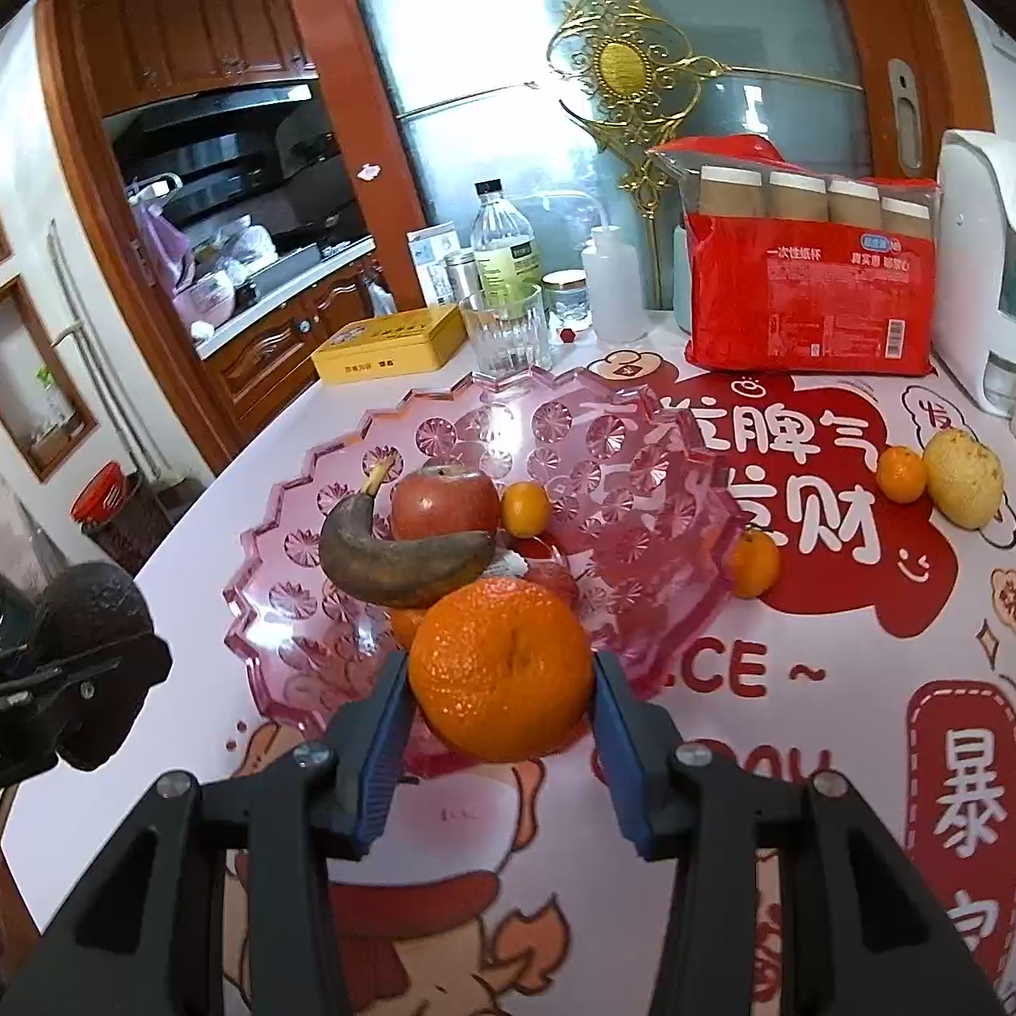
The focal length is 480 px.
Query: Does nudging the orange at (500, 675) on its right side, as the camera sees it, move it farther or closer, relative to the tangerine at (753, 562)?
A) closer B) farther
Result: B
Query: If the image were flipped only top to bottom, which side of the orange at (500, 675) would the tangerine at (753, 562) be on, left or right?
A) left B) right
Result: B
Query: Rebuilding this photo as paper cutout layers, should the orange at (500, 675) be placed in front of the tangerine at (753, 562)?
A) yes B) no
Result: A
